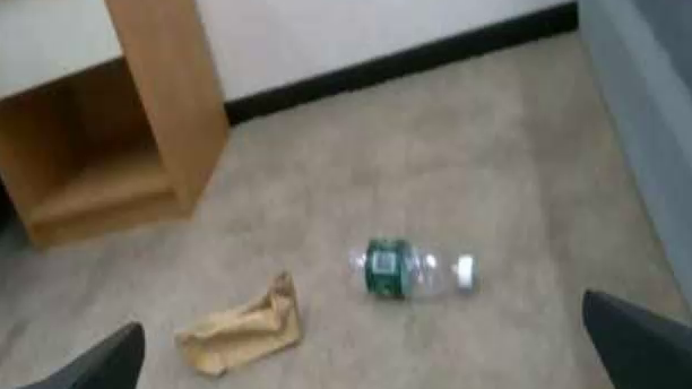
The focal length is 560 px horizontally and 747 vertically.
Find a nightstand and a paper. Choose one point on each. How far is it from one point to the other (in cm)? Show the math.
Nightstand: at (74, 48), depth ~ 100.8 cm
Paper: at (232, 338), depth ~ 79.5 cm
Gap across the image ~ 49.4 cm
Depth gap = 100.8 - 79.5 = 21.3 cm
Total distance = sqrt(gap across the image**2 + depth gap**2) = sqrt(49.4**2 + 21.3**2) = 53.8 cm
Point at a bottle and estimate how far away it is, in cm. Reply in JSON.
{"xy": [398, 270], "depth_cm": 76.2}
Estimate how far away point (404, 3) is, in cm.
121.4
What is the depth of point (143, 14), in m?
1.07
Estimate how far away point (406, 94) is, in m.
1.22
